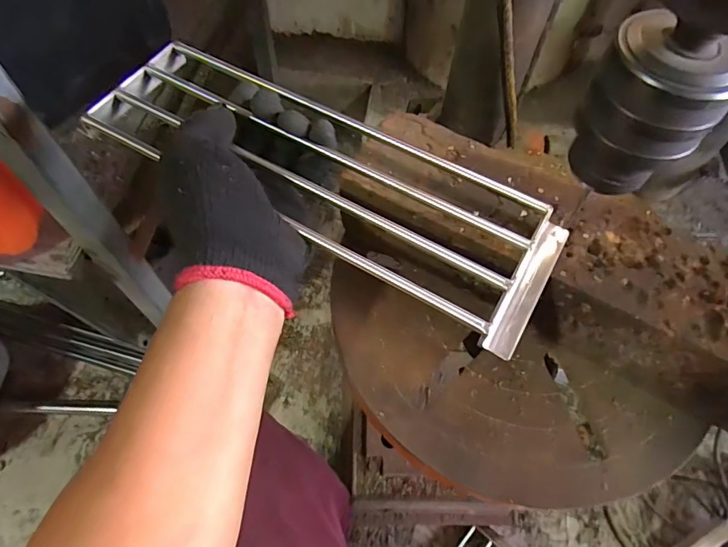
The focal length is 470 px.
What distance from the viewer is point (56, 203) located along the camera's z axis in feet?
1.553

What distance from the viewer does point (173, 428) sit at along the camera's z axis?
0.249 meters

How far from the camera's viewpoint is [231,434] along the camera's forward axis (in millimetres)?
271

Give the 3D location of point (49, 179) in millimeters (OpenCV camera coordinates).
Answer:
(-297, -89, 442)

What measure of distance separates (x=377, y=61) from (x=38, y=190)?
896 millimetres

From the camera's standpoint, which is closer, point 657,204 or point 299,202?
point 299,202

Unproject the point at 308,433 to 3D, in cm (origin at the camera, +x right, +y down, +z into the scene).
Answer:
(-10.2, 29.6, 86.6)

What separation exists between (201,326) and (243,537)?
0.155m

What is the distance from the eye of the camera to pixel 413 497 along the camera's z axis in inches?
28.81

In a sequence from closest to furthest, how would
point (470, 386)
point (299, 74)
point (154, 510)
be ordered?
1. point (154, 510)
2. point (470, 386)
3. point (299, 74)

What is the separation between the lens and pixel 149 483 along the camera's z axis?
244 mm

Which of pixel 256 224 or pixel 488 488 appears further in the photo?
pixel 488 488

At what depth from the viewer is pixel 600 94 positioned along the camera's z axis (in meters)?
0.206

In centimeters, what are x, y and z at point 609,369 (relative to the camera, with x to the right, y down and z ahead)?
(18.4, 7.2, 35.0)

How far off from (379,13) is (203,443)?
110.2cm

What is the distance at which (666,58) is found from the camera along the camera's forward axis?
18.6 centimetres

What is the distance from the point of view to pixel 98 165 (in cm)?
61.6

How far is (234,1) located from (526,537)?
1.055m

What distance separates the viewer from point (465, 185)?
1.089 feet

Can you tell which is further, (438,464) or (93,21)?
(93,21)

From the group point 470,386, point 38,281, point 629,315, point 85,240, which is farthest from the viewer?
point 38,281

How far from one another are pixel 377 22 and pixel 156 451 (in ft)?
3.661

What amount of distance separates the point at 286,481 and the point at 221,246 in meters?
0.192
